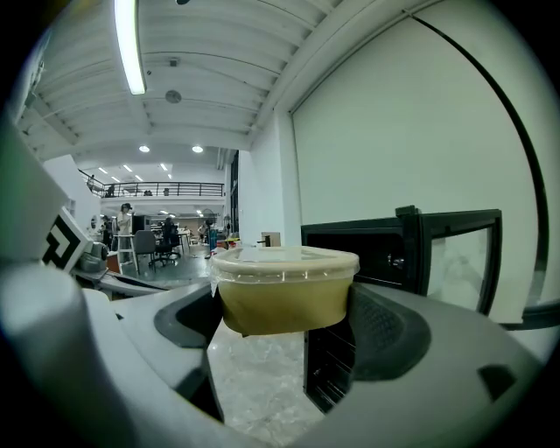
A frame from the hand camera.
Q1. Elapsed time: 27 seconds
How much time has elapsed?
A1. 27 seconds

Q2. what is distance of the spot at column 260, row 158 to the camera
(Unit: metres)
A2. 1.87

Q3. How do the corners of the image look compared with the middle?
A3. Dark, with a rounded black vignette

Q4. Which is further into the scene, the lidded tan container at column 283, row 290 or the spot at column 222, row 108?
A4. spot at column 222, row 108

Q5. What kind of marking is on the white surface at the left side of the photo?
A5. A bold black-and-white square pattern

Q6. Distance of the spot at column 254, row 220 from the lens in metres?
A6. 2.12

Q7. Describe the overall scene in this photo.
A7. A gripper holds a lidded, yellowish-tan container in front of a wide-angle camera. Behind it is a large, bright indoor workspace with a white ceiling, chairs and an upper level with a railing. A black open-fronted appliance with a glass door stands to the right.

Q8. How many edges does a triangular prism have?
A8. Nine

